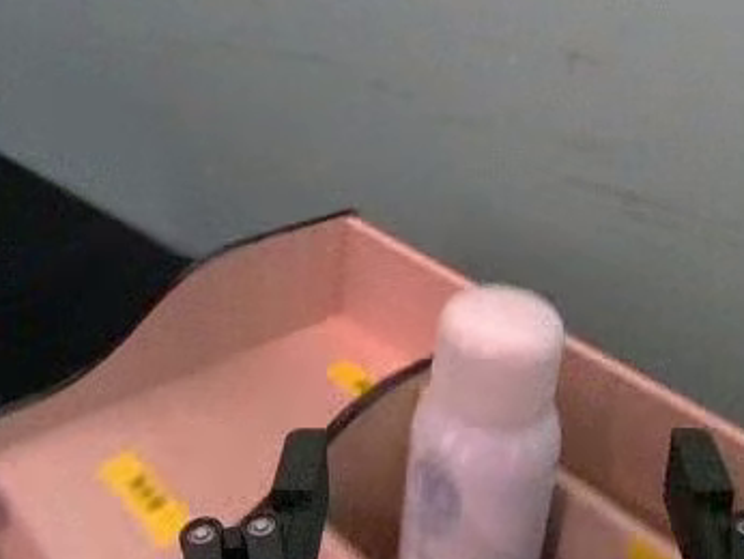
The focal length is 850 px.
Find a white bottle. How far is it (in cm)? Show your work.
Location: (487, 424)
Opposite edges: (409, 447), (556, 465)
Size in the image = √((556 - 409)² + (465 - 447)²) = 148 px
True size ≈ 4.2 cm
Depth = focal length × true size / size in the image = 850 × 4.2 / 148 = 24.1 cm
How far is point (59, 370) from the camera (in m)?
0.501
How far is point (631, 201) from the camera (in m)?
0.402
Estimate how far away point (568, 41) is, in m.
0.399
